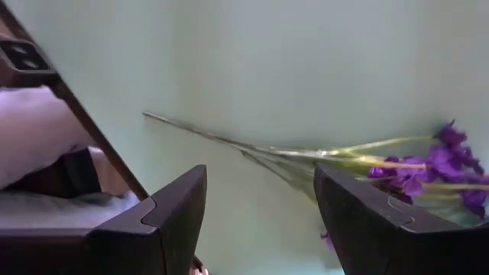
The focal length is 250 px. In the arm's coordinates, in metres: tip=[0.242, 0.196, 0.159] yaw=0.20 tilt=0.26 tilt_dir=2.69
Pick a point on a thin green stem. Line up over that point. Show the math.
Thin green stem: at (321, 156)
Where the gripper would land: (285, 121)
Offset right in the image ≈ 0.039 m
Offset up in the image ≈ -0.034 m
Image right, in the arm's axes = (cos(yaw), sin(yaw)) = (cos(0.20), sin(0.20)) = (0.980, 0.199)
Image up, in the arm's axes = (-sin(yaw), cos(yaw)) = (-0.199, 0.980)
Move = offset right · image right + offset up · image up = 0.039 · (0.980, 0.199) + (-0.034) · (-0.199, 0.980) = (0.045, -0.026) m
New position = tip + move = (0.242, 0.196) + (0.045, -0.026) = (0.287, 0.170) m
Distance to move = √(0.045² + (-0.026)²) = 0.052 m
Lined up to begin with (within 0.02 m)? 0.052 ≥ 0.02, so no
